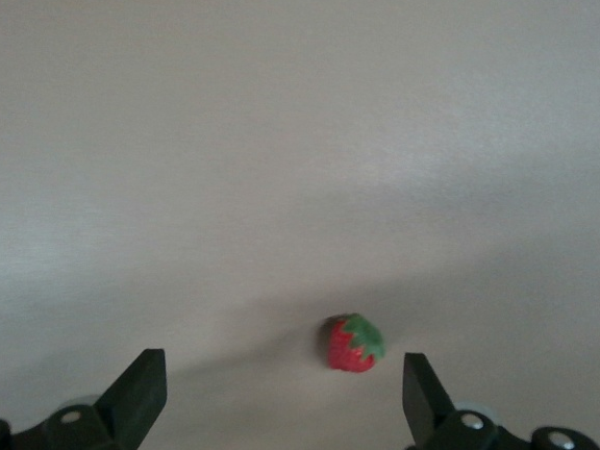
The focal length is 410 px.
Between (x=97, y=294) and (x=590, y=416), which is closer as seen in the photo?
(x=97, y=294)

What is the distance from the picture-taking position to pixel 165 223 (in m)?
0.235

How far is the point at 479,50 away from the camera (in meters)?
0.256

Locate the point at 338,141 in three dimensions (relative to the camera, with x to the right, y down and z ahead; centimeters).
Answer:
(2.3, -5.1, 24.6)

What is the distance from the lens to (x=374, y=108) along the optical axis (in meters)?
0.249

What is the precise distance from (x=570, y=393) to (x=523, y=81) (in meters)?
0.209

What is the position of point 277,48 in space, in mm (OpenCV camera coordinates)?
(-13, -106, 242)

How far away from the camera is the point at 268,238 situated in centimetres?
24.2

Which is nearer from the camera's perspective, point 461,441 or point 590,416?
point 461,441

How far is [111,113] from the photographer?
232mm

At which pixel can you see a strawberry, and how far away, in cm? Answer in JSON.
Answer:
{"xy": [353, 344], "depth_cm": 21.7}

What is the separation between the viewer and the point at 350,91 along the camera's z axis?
0.811 feet

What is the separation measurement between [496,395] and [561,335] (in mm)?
60

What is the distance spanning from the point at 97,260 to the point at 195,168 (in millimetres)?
76

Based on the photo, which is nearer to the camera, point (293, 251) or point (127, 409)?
point (127, 409)

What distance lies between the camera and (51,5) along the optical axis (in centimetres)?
22.9

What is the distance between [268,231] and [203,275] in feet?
0.149

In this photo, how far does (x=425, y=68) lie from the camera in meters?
0.253
